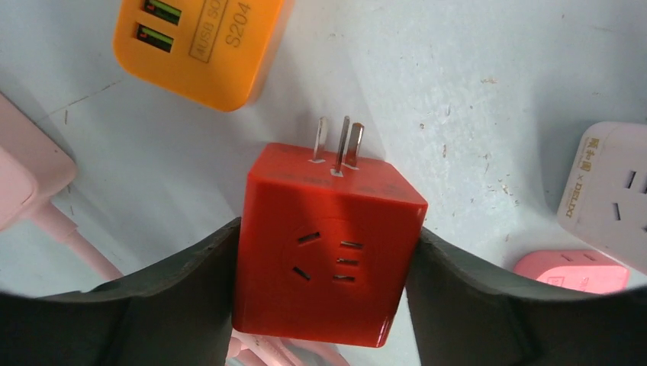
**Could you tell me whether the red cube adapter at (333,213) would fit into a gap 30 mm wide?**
No

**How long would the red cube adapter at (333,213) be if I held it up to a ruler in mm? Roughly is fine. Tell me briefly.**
95 mm.

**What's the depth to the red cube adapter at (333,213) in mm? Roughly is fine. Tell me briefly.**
Close to 104 mm.

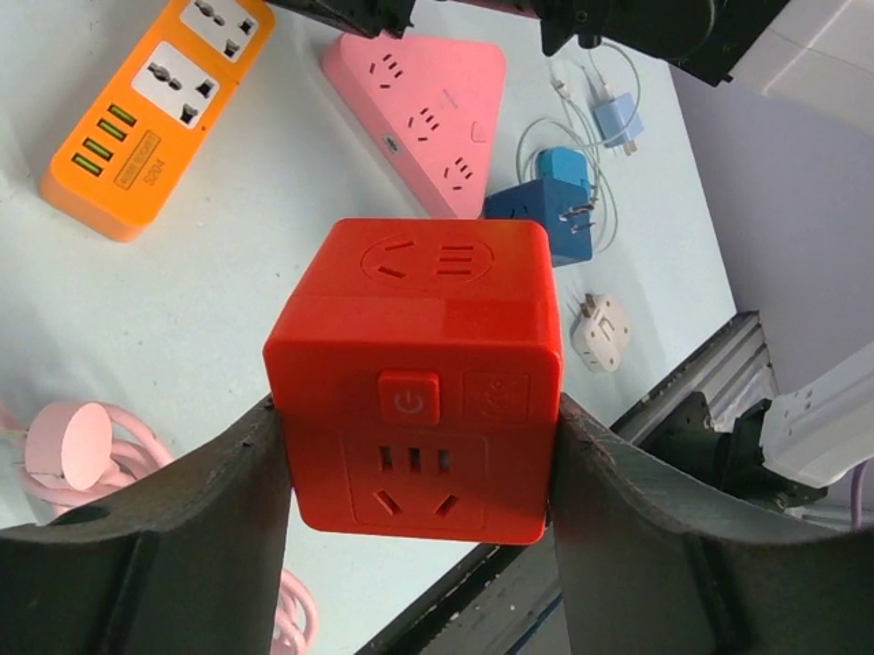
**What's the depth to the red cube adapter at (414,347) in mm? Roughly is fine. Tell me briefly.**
Close to 112 mm.

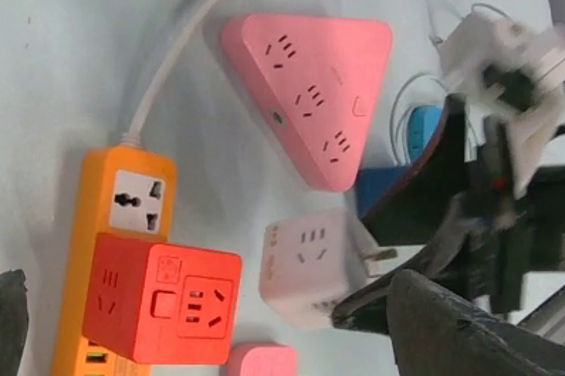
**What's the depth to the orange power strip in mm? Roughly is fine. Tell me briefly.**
Close to 355 mm.

